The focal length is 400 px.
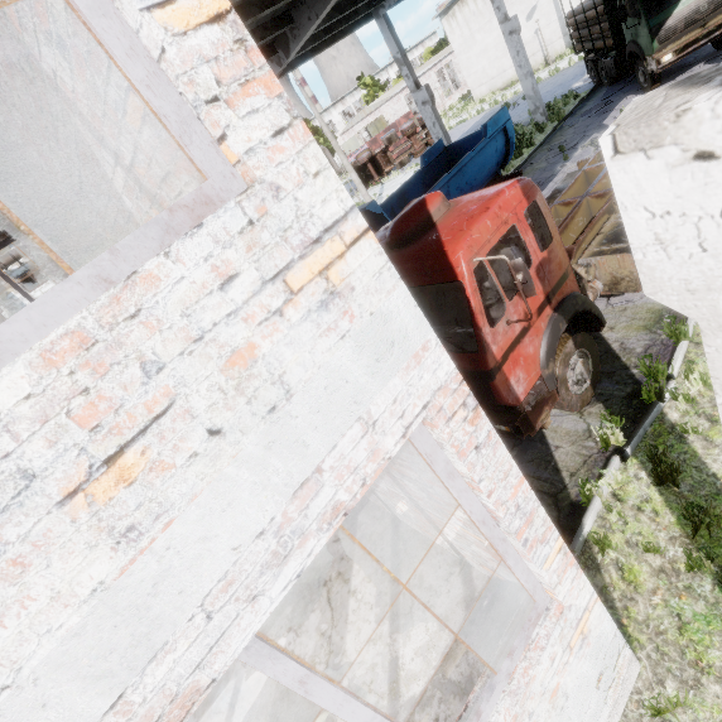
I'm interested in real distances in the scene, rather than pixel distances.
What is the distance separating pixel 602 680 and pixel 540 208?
16.7 feet

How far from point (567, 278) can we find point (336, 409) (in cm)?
519

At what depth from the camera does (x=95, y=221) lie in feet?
14.2

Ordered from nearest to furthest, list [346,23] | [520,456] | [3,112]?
[3,112], [520,456], [346,23]

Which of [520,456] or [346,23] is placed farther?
[346,23]

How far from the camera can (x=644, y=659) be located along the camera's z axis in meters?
3.95

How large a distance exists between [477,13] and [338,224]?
44.1 meters

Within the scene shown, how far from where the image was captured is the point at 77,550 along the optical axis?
50.2 inches

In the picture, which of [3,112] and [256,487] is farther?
[3,112]

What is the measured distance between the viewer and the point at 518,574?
9.28ft

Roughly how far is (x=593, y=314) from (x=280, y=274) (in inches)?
238

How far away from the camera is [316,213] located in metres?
1.62

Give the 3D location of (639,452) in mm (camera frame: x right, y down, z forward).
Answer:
(3822, 1256, 5490)

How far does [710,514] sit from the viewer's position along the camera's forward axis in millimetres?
4282

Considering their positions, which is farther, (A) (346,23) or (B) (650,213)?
(A) (346,23)

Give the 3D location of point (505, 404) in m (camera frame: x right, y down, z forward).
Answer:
(1.88, 0.57, 5.23)

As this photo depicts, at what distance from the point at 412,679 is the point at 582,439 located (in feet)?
13.5

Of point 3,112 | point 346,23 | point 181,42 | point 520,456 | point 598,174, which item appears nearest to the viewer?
point 181,42

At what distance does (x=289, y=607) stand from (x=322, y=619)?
0.64 metres

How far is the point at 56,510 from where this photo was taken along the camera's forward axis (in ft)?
4.06

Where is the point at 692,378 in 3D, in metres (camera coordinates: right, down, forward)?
(4.62, 0.24, 5.57)

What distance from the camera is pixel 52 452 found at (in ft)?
4.00

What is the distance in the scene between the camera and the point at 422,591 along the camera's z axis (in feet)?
14.7
